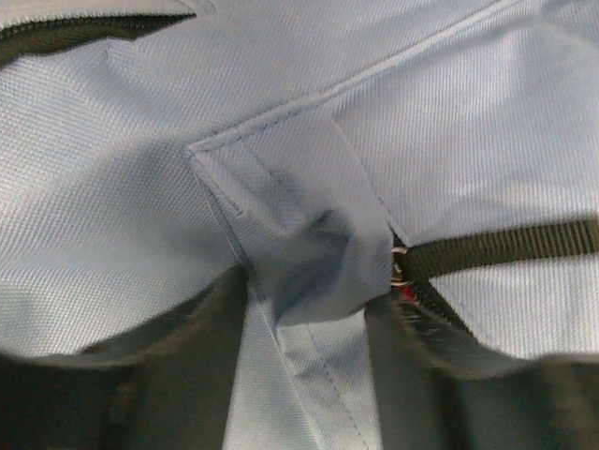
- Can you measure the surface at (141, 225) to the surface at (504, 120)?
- Approximately 123 mm
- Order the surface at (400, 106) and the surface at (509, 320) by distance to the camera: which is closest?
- The surface at (509, 320)
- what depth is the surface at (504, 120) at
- Approximately 134 mm
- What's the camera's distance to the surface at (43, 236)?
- Approximately 113 mm
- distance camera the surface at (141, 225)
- Approximately 121 mm
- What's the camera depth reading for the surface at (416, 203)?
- Approximately 128 mm
